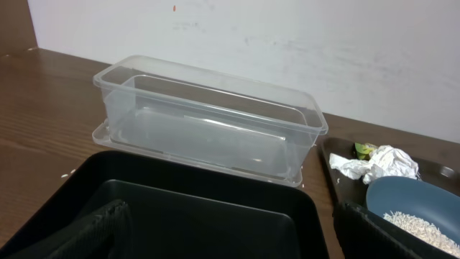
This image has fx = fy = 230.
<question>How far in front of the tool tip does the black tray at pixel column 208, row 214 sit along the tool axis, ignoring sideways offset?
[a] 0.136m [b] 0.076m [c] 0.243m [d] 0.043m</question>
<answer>[a] 0.136m</answer>
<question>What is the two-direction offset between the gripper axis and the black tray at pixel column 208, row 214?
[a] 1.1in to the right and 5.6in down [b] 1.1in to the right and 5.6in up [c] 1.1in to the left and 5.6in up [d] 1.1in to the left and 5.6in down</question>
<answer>[d] 1.1in to the left and 5.6in down</answer>
